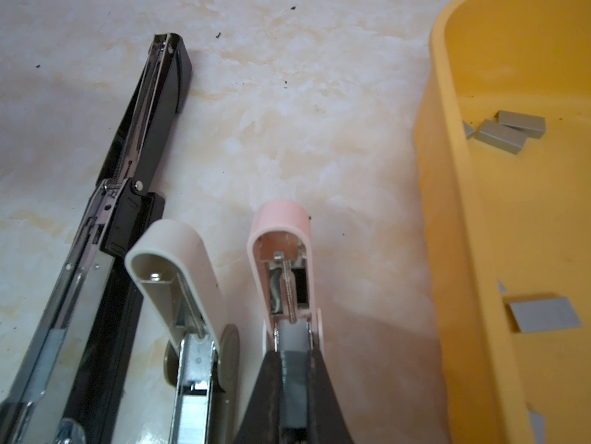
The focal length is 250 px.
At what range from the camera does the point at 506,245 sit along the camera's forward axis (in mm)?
139

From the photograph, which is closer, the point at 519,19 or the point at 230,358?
the point at 230,358

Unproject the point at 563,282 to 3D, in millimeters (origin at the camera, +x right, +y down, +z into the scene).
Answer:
(137, 29, 130)

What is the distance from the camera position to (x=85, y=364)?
116 millimetres

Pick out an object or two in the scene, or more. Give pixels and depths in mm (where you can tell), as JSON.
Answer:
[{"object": "small white stapler", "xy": [175, 246], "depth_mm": 82}, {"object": "long black stapler", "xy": [152, 127], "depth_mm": 169}, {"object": "yellow tray", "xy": [448, 192]}, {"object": "small pink stapler", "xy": [280, 223], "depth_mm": 78}, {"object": "strip", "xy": [189, 419], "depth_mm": 105}]

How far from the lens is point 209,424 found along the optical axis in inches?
4.12

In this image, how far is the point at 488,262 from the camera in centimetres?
7.6

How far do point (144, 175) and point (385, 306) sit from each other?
0.163m

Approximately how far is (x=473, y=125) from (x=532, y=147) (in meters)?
0.036

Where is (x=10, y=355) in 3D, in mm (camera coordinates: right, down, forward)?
(-164, 71, 139)

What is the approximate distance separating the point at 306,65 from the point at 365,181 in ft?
0.400

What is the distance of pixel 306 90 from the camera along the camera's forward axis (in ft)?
0.677

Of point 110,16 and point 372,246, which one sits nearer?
point 372,246

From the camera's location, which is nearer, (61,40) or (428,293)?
(428,293)

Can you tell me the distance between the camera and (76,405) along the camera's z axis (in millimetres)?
112

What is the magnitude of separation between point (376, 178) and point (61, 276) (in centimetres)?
18.8

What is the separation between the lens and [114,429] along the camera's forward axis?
12.0 cm

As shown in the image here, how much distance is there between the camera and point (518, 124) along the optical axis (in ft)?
0.543
